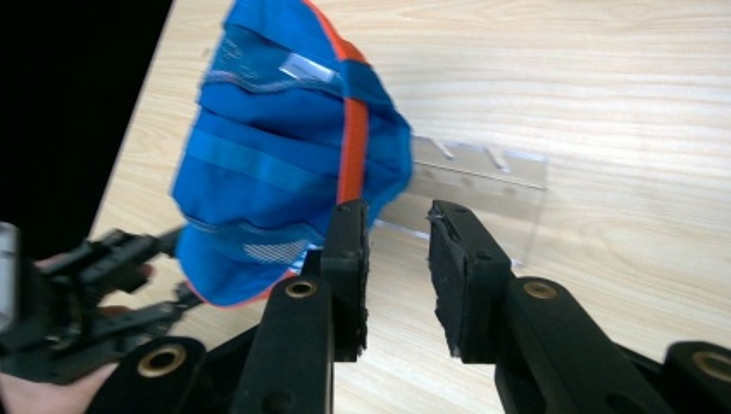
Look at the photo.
**Question:** Which object, the rack at pixel (x=481, y=173) or the cap at pixel (x=276, y=163), has more distance to the camera? Reply in plain English.
**Answer:** Looking at the rack at pixel (x=481, y=173) and the cap at pixel (x=276, y=163), the one further back is the rack.

**Question:** Which object, pixel (x=418, y=306) or pixel (x=640, y=207), has more distance to the camera? Reply in plain English.
**Answer:** Looking at pixel (x=418, y=306) and pixel (x=640, y=207), the one further back is pixel (x=418, y=306).

**Question:** Which object, pixel (x=397, y=254) or pixel (x=252, y=152), has more distance to the camera? Reply in plain English.
**Answer:** Looking at pixel (x=397, y=254) and pixel (x=252, y=152), the one further back is pixel (x=397, y=254).

**Question:** Which object, pixel (x=447, y=354) or pixel (x=692, y=318), has more distance to the camera? Reply in plain English.
**Answer:** Looking at pixel (x=447, y=354) and pixel (x=692, y=318), the one further back is pixel (x=447, y=354).

**Question:** If I'm looking through this camera, how far away is pixel (x=680, y=269), in inches? Reply in plain English.
**Answer:** Along the camera's viewing axis, pixel (x=680, y=269) is 9.3 inches out.

**Question:** Measure how far the cap at pixel (x=276, y=163) and the rack at pixel (x=481, y=173) are from each other. Answer in inches. Reply in plain English.
**Answer:** The rack at pixel (x=481, y=173) lies at a distance from the cap at pixel (x=276, y=163) of about 6.8 inches.

**Question:** I want to know how far pixel (x=418, y=306) is from pixel (x=447, y=354). Answer in inches. Reply in plain English.
**Answer:** The 3D distance between pixel (x=418, y=306) and pixel (x=447, y=354) comes to 1.7 inches.

**Question:** how far is pixel (x=252, y=152) from pixel (x=397, y=254) in real life
Answer in inches. Reply in plain English.
**Answer:** The direct distance between pixel (x=397, y=254) and pixel (x=252, y=152) works out to 6.8 inches.

